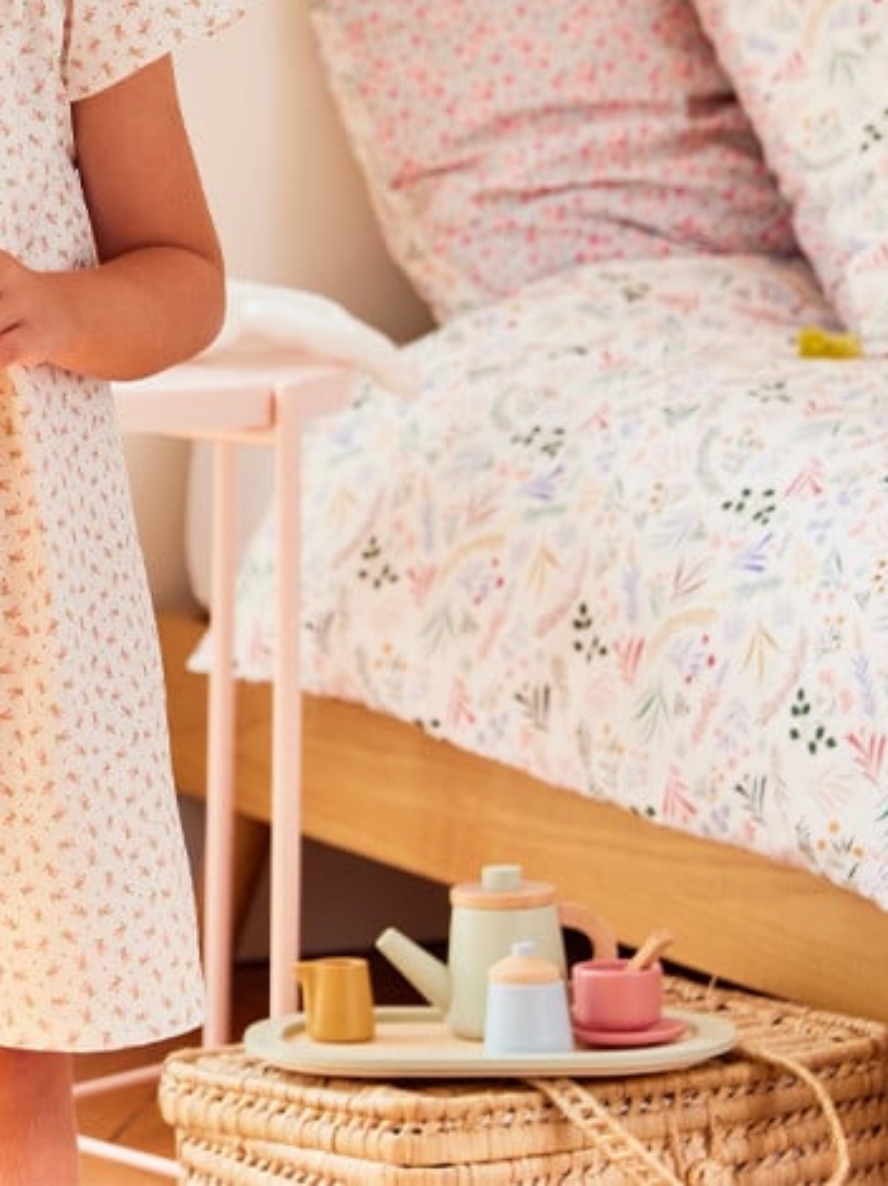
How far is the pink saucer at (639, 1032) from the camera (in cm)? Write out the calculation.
Opposite edges: (575, 1040), (687, 1023)
True size ≈ 5.9 cm
Size in the image = sqrt((687 - 575)^2 + (1040 - 1023)^2) = 113 px
Focal length ≈ 6170 px
Distance from the camera = focal length * true size / size in the image = 6170 * 5.9 / 113 = 322.2 cm
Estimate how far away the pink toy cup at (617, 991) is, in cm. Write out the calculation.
Opposite edges: (570, 995), (663, 995)
True size ≈ 4.8 cm
Size in the image = 663 - 570 = 93 px
Distance from the camera = focal length * true size / size in the image = 6170 * 4.8 / 93 = 318.5 cm
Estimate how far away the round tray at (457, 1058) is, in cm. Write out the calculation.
Opposite edges: (238, 1045), (738, 1042)
True size ≈ 25.9 cm
Size in the image = sqrt((738 - 238)^2 + (1045 - 1042)^2) = 500 px
Distance from the camera = focal length * true size / size in the image = 6170 * 25.9 / 500 = 319.6 cm
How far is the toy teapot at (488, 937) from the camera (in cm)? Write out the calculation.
Opposite edges: (426, 1005), (582, 908)
True size ≈ 9.7 cm
Size in the image = sqrt((582 - 426)^2 + (1005 - 908)^2) = 184 px
Distance from the camera = focal length * true size / size in the image = 6170 * 9.7 / 184 = 325.3 cm
